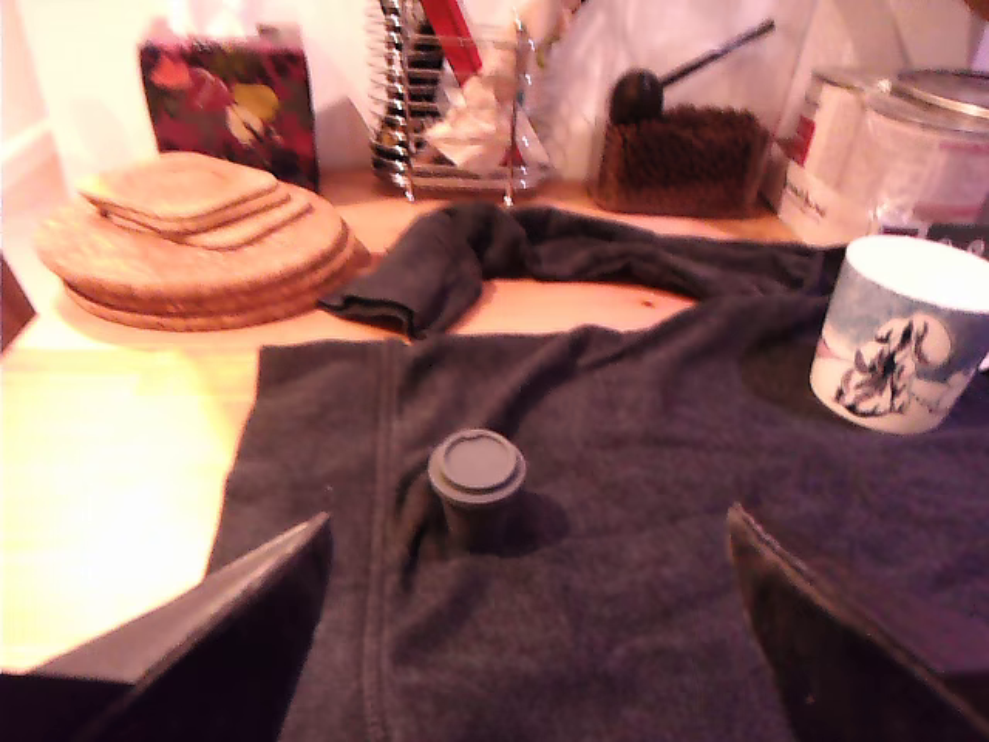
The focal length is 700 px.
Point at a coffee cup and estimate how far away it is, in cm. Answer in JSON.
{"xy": [901, 333], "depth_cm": 34.2}
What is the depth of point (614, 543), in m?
0.288
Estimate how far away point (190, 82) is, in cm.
49.6
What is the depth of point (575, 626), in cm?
25.2
